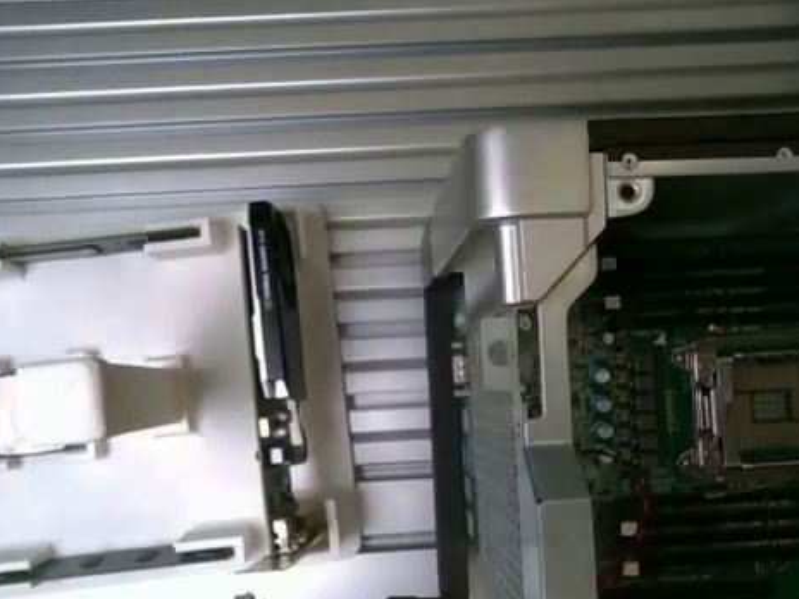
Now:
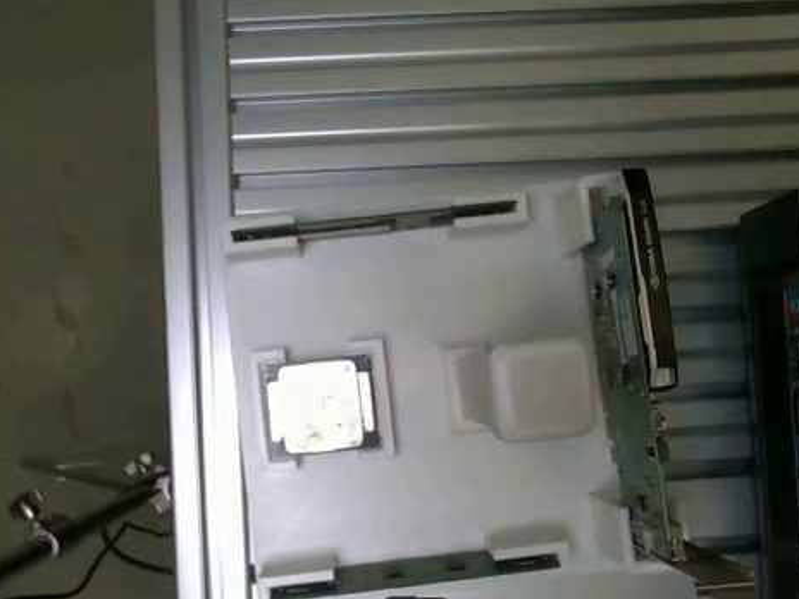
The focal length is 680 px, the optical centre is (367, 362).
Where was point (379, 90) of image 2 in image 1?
[102, 124]
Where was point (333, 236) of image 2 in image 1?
[48, 258]
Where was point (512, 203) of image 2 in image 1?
[196, 229]
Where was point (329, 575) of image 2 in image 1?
[26, 565]
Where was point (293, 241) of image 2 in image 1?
[0, 264]
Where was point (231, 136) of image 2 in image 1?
out of view
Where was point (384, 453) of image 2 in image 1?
[89, 455]
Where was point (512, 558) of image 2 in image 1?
[193, 550]
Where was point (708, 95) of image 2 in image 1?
[404, 126]
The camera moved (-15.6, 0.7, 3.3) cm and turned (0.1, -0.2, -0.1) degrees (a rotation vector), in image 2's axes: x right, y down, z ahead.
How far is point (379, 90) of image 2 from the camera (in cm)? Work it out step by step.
In image 1: (102, 124)
Lens distortion: small
Without the rotation = (102, 124) rotated by (-0.1, 0.2, 0.1) degrees = (105, 125)
Parallax in x = 105 - 379 = -274 px
Pixels from centre = 105 - 367 = -262 px
Depth = (focal length * move right - pixels from centre * move ahead) / parallax = (680 * (-15.6) - (-262) * 3.3) / (-274) = (-10608 - (-864.6)) / (-274) = -9743.4 / (-274) = 35.6 cm
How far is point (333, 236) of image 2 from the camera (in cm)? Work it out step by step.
In image 1: (48, 258)
Lens distortion: small
Without the rotation = (48, 258) rotated by (-0.1, 0.2, 0.1) degrees = (51, 259)
Parallax in x = 51 - 333 = -282 px
Pixels from centre = 51 - 367 = -316 px
Depth = (focal length * move right - pixels from centre * move ahead) / parallax = (680 * (-15.6) - (-316) * 3.3) / (-282) = (-10608 - (-1042.8)) / (-282) = -9565.2 / (-282) = 33.9 cm
